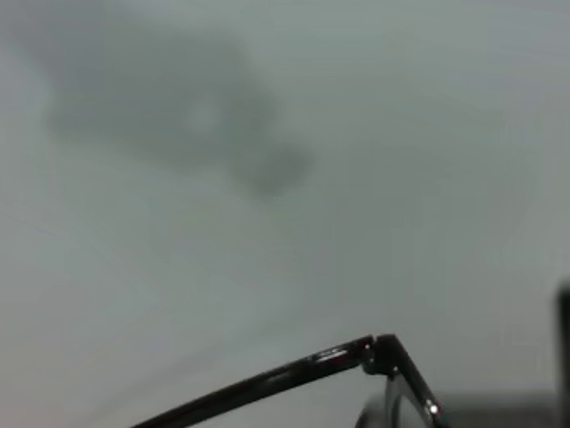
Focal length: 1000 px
Which has the larger distance to the camera, the surface at (x=243, y=349) or the surface at (x=237, y=5)? Format: JSON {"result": "surface at (x=237, y=5)"}
Between the surface at (x=81, y=187) and the surface at (x=359, y=412), how far is it? (Unit: meters) Format: JSON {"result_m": 0.111}
What depth would a depth sensor at the camera report for the surface at (x=81, y=187)? (Unit: meters) Format: JSON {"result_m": 0.317}
I wonder if the surface at (x=359, y=412) is further away from the camera than the surface at (x=385, y=60). Format: JSON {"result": false}
What's the straight distance from the surface at (x=243, y=349) over to the surface at (x=385, y=60)? (Unit: meters) Format: JSON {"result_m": 0.135}
Estimate how far from the lens the surface at (x=316, y=341) is. (Unit: meters) Format: JSON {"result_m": 0.302}
From the camera, how far is the surface at (x=33, y=288)? (Unit: meters) Format: JSON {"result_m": 0.296}
dist the surface at (x=33, y=288) to the surface at (x=316, y=341)? (Unit: meters) Format: JSON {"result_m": 0.085}
